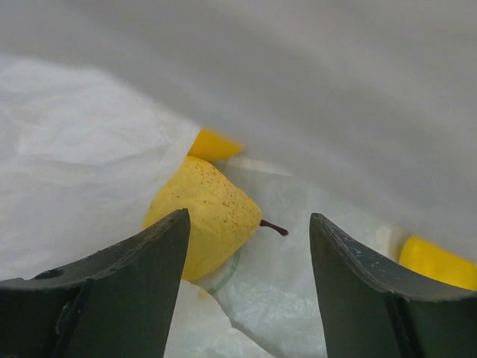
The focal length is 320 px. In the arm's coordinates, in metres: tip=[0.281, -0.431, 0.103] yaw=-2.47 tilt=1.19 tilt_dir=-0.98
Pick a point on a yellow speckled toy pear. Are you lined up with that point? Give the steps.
Yellow speckled toy pear: at (203, 212)
Spot straight below the gripper: (239, 229)
Error right in the image ≈ -0.021 m
Error up in the image ≈ 0.008 m
Image right, in the arm's axes = (cos(yaw), sin(yaw)) = (cos(-2.47), sin(-2.47)) = (-0.783, -0.622)
Image up, in the arm's axes = (-sin(yaw), cos(yaw)) = (0.622, -0.783)
Move = error right * image right + error up * image up = -0.021 * (-0.783, -0.622) + 0.008 * (0.622, -0.783) = (0.021, 0.007) m
Goal = tip + move = (0.281, -0.431) + (0.021, 0.007) = (0.302, -0.424) m
Distance to move = sqrt(0.021^2 + 0.007^2) = 0.022 m
Lined up (within 0.02 m)? 0.022 >= 0.02, so no
